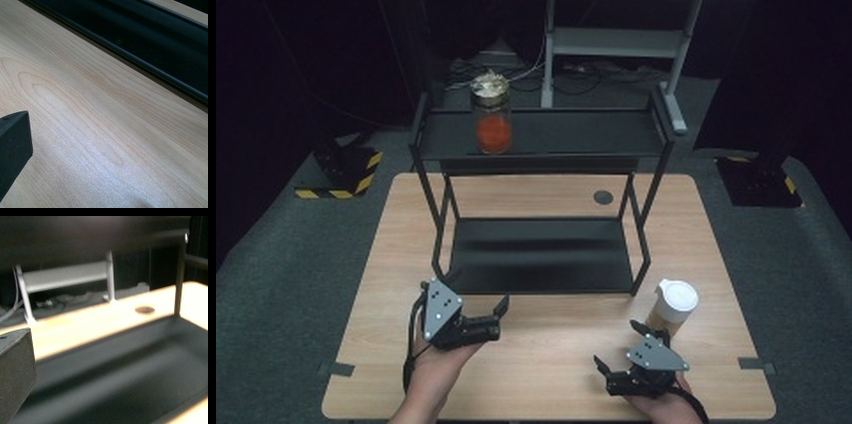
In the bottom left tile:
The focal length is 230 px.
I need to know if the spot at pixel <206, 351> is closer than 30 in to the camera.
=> Yep.
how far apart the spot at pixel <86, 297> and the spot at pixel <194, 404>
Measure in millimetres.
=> Roughly 1806 mm in a straight line.
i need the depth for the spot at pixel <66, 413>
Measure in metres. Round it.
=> It's about 0.26 m away.
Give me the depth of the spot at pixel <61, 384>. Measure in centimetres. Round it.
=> 31 cm, roughly.
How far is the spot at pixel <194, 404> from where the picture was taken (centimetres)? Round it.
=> I'd estimate 27 cm.
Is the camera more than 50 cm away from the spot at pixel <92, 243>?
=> Nope.
